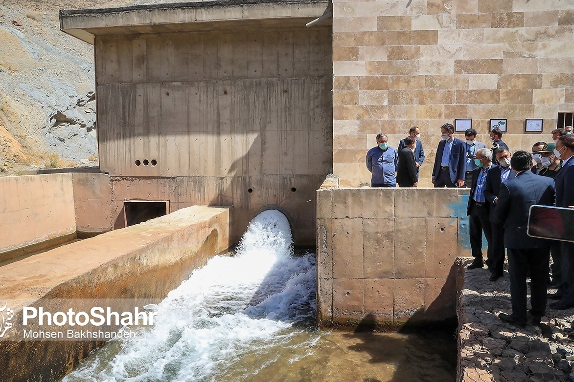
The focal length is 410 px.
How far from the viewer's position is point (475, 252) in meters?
5.32

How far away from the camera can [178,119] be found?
10.9 m

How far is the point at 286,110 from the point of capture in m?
10.5

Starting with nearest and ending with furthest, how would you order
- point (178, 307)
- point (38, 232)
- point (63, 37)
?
1. point (178, 307)
2. point (38, 232)
3. point (63, 37)

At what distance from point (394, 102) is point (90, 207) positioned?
8.59m

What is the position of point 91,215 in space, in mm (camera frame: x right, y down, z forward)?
(-5471, 692, 11504)

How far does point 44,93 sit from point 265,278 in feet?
67.5

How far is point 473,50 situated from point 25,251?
11109mm

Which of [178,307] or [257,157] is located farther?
[257,157]

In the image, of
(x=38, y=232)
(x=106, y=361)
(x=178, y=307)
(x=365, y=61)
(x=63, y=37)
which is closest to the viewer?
(x=106, y=361)

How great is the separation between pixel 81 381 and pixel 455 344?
4613 millimetres

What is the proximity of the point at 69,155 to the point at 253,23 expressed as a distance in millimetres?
16564

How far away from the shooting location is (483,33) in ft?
27.2

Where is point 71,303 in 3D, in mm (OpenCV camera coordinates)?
(-2409, 1253, 4578)

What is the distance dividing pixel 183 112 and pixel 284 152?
9.48 feet

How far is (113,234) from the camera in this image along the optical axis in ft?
23.0

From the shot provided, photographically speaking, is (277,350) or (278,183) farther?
(278,183)

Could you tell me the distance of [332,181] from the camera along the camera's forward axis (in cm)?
734

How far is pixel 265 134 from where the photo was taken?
34.7ft

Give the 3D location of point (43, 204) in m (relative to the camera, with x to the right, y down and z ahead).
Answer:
(-6.25, 0.35, 10.56)

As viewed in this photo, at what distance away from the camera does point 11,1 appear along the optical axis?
2885 centimetres

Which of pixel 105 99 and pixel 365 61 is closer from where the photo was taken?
pixel 365 61

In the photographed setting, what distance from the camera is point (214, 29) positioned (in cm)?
1039
